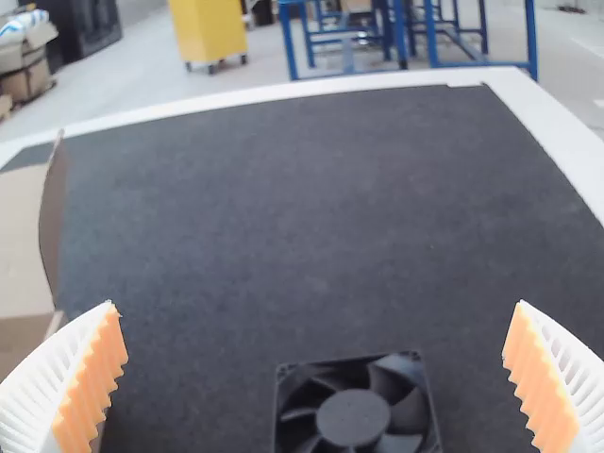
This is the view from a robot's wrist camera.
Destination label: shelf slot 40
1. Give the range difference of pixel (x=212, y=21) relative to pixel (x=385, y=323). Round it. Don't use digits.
four hundred twenty-two centimetres
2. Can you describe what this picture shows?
A gripper's view of a dark surface with a white border, with a small black fan at the bottom, a cardboard box on the left, and blue frames and a yellow container in the background.
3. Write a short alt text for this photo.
A black fan lies on a dark work surface between two orange and white gripper fingers.
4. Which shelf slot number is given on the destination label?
The label gives shelf slot 40.
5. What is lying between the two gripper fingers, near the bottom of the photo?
A black fan
